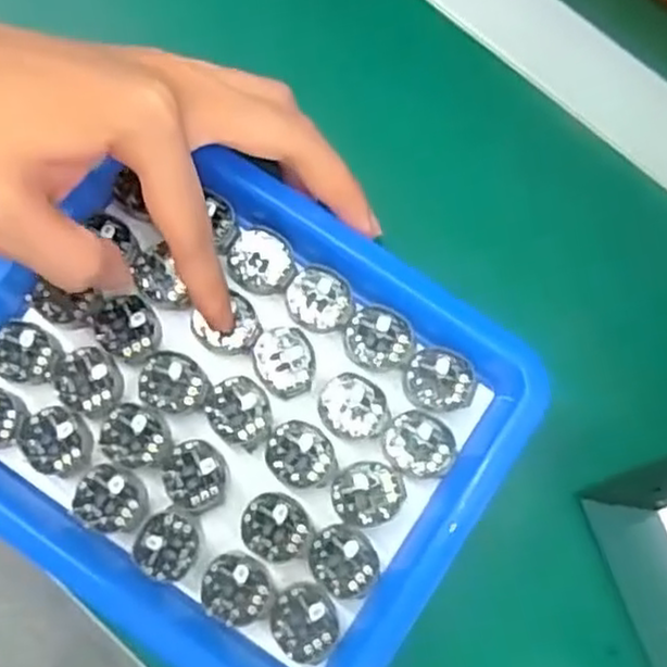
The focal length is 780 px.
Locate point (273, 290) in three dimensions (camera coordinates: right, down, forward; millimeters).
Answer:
(-25, -18, 325)

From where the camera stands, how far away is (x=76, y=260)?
0.856 ft

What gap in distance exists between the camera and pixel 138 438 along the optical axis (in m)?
0.31

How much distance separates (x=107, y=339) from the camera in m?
0.32

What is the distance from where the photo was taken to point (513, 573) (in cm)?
37.4

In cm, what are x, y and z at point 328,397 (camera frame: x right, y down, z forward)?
(-0.2, 2.6, 31.8)

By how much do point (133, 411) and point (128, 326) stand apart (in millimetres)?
35

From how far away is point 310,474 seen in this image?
12.31 inches

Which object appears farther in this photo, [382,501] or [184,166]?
[382,501]

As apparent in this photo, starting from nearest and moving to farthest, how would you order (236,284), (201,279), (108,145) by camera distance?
(108,145)
(201,279)
(236,284)

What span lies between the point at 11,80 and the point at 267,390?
0.15m

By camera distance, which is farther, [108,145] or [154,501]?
[154,501]

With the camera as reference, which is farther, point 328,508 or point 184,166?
point 328,508

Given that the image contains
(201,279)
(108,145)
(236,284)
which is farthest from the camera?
(236,284)

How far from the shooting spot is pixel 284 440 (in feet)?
1.03

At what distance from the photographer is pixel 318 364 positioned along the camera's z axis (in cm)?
32.0

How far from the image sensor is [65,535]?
313 millimetres

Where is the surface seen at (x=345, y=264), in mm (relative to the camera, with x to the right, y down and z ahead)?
(5, -28, 323)

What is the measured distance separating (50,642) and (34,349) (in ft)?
0.60

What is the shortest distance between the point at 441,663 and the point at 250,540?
158mm

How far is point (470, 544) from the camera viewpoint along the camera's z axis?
1.278ft

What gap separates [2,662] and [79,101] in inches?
11.49

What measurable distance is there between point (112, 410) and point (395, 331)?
0.391 ft
